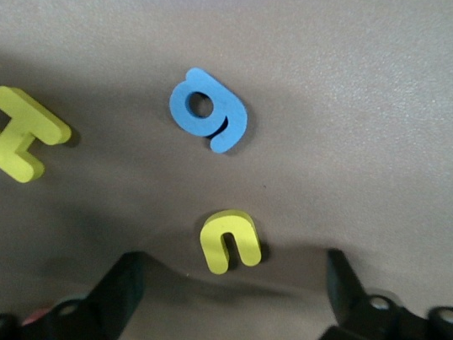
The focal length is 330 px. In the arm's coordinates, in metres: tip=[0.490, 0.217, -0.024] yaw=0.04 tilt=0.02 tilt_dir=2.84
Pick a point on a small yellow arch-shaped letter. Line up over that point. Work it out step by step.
Small yellow arch-shaped letter: pixel (234, 222)
Going straight down, the gripper lands at: (234, 257)
Error right in the picture ≈ 0.002 m
Error up in the picture ≈ 0.028 m
Picture right, in the arm's axes = (cos(yaw), sin(yaw)) = (cos(0.04), sin(0.04)) = (0.999, 0.040)
Picture up, in the arm's axes = (-sin(yaw), cos(yaw)) = (-0.040, 0.999)
Move = error right · picture right + error up · picture up = 0.002 · (0.999, 0.040) + 0.028 · (-0.040, 0.999) = (0.001, 0.028) m
New position = tip + move = (0.490, 0.217) + (0.001, 0.028) = (0.491, 0.245) m
Length of the move = √(0.001² + 0.028²) = 0.028 m
Lined up to begin with (within 0.02 m)? 0.028 ≥ 0.02, so no
